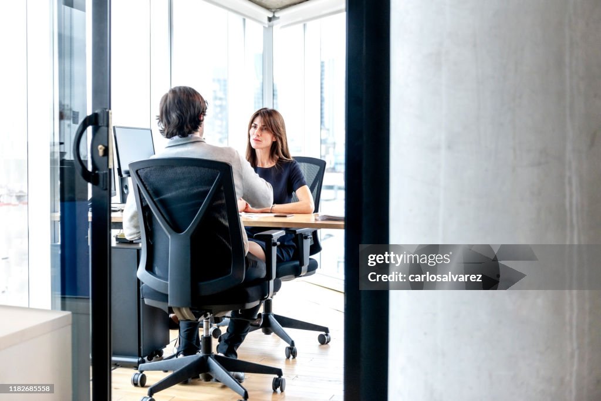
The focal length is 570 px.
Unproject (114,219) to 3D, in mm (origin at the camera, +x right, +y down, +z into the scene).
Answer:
(-1039, 108, 3207)

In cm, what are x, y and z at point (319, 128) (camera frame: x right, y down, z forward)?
(19, -72, 571)

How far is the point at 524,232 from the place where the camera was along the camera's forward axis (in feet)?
5.16

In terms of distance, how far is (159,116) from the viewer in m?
2.71

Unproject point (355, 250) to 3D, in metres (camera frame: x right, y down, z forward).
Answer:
(0.16, 0.14, 1.64)

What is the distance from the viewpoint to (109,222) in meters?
1.89

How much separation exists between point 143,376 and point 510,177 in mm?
2099

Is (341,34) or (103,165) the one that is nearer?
(103,165)

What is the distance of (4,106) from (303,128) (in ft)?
13.5

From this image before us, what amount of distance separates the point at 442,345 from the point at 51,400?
1.24 m

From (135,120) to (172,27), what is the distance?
3.11 feet

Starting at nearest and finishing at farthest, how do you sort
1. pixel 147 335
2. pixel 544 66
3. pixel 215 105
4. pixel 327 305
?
pixel 544 66 < pixel 147 335 < pixel 327 305 < pixel 215 105

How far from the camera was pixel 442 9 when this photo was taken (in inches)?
61.5

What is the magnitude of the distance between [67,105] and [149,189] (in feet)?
1.93

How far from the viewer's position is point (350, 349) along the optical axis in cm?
166

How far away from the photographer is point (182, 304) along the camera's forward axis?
2422mm

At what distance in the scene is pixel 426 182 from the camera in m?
1.59

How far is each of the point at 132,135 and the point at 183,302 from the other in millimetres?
1478

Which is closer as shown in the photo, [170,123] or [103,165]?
[103,165]

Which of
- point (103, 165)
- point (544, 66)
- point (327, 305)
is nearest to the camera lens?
point (544, 66)

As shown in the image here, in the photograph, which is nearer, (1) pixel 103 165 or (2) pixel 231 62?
(1) pixel 103 165

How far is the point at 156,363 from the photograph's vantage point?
282 centimetres

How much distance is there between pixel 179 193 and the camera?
7.70 ft
